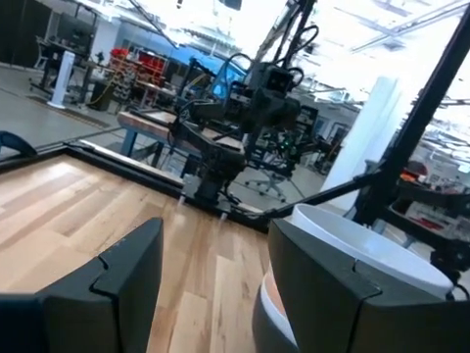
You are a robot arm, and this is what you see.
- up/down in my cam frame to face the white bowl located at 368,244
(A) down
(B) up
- (A)
